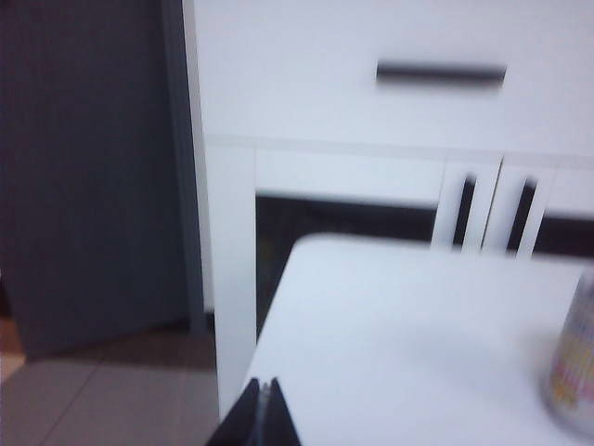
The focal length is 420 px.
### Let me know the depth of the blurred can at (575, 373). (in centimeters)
around 29.1 cm

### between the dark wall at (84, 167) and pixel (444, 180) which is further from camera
the dark wall at (84, 167)

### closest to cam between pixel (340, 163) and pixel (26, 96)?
pixel (340, 163)

